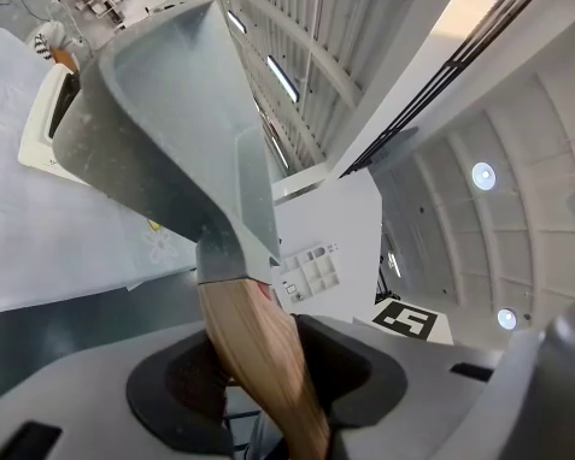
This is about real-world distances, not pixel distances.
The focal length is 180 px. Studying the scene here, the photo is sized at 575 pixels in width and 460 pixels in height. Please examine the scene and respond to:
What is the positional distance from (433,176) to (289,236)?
4584mm

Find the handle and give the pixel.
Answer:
(257, 347)

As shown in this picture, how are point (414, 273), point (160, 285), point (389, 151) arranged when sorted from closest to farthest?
1. point (160, 285)
2. point (389, 151)
3. point (414, 273)

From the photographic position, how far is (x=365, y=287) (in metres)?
4.013

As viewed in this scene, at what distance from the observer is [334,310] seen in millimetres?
3891

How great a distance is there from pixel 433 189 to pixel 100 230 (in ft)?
21.793

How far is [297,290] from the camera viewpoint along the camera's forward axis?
380.8cm

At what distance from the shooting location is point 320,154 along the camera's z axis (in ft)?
11.890

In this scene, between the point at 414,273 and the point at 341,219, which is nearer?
the point at 341,219

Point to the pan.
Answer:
(182, 106)

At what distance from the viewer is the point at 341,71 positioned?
172.8 centimetres

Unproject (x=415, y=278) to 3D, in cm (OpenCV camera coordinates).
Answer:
(574.2, 215.2, 723.9)

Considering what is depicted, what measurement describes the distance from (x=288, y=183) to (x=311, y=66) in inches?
76.85

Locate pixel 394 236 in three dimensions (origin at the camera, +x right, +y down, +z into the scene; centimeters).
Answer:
(485.5, 29.5, 771.7)

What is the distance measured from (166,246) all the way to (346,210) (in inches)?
155.57

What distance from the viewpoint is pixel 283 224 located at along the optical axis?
389.7 centimetres

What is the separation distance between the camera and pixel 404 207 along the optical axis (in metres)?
6.319

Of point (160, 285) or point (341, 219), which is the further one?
point (341, 219)

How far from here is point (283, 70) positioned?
3.035 metres
